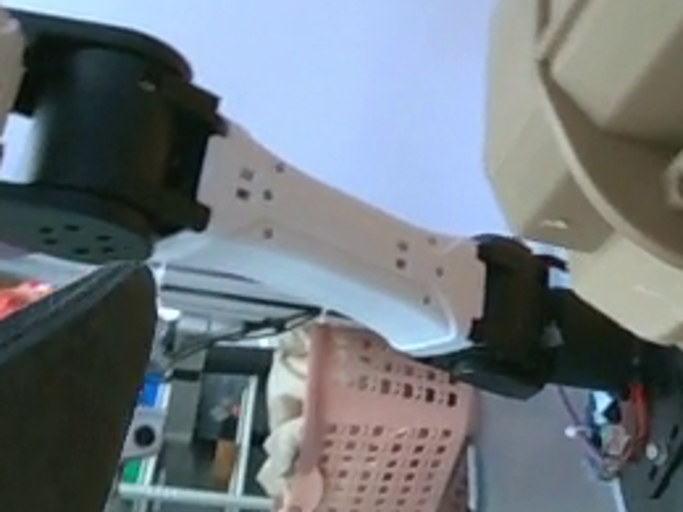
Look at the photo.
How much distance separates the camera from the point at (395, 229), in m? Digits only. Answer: 0.553
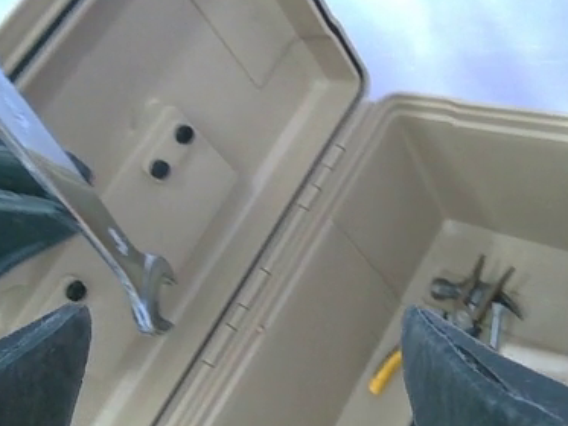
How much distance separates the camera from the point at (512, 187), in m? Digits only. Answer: 0.482
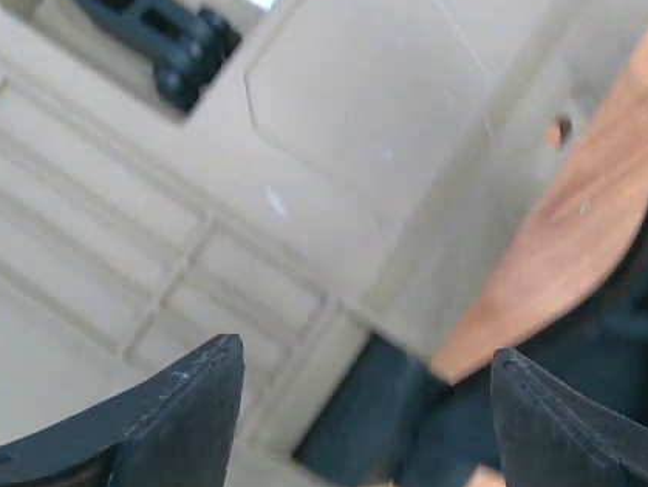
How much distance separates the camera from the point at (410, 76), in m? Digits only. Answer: 0.204
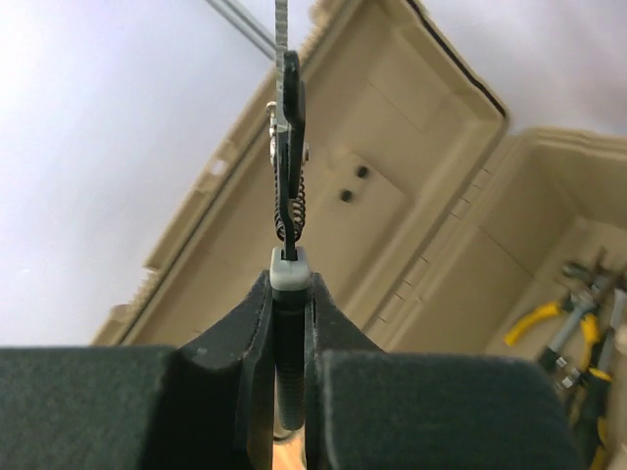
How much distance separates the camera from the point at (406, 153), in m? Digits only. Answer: 0.399
